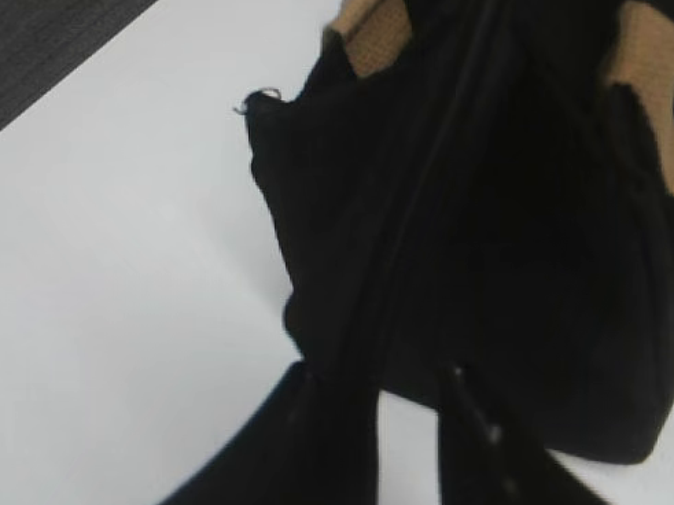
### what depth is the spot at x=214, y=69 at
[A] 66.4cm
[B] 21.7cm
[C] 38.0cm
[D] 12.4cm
[C]

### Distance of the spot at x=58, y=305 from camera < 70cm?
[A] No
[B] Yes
[B]

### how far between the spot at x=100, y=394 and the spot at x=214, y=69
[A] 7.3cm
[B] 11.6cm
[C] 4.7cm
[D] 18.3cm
[D]

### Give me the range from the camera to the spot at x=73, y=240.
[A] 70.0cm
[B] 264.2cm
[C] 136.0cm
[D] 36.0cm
[D]

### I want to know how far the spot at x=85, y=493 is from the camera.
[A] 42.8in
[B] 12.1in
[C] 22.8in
[B]

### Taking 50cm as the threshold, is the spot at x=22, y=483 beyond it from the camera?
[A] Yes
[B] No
[B]

